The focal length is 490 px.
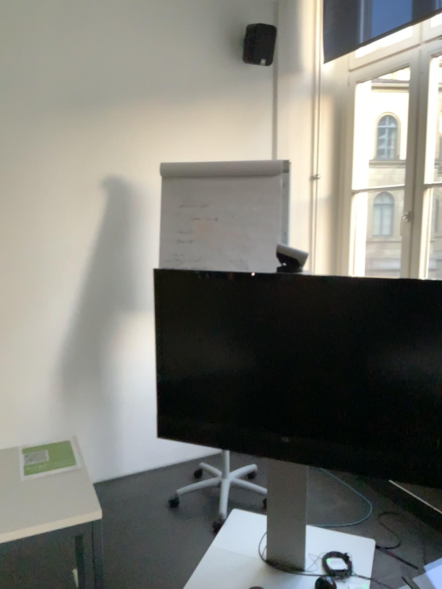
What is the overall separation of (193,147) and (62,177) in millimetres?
830

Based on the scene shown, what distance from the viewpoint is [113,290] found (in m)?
2.99

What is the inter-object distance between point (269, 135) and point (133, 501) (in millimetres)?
2461

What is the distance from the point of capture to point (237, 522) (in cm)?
259

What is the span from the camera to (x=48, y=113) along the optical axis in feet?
8.87

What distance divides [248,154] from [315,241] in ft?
2.69

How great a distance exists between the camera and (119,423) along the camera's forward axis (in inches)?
123

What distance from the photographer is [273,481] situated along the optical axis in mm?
2273

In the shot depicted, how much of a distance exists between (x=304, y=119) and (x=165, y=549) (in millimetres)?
2786

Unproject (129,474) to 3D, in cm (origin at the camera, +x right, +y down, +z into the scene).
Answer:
(-58, 119, 316)

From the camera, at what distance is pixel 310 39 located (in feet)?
11.0

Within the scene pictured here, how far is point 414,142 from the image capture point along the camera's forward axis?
294 cm

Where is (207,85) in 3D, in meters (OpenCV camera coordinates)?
(-0.08, -1.27, 3.10)

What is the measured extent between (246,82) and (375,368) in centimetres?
211

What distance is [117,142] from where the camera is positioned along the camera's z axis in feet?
9.50

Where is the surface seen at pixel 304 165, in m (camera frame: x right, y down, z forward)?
(0.59, -0.86, 3.48)

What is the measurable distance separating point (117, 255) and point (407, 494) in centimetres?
213

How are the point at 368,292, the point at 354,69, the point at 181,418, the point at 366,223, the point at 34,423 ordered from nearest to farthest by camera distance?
the point at 368,292 → the point at 181,418 → the point at 34,423 → the point at 354,69 → the point at 366,223

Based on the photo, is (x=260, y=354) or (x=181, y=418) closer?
(x=260, y=354)

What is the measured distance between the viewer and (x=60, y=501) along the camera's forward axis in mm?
1601

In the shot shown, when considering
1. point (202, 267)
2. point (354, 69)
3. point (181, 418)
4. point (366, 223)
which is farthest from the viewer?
point (366, 223)

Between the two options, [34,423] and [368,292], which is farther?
[34,423]

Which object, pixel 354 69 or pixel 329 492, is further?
pixel 354 69
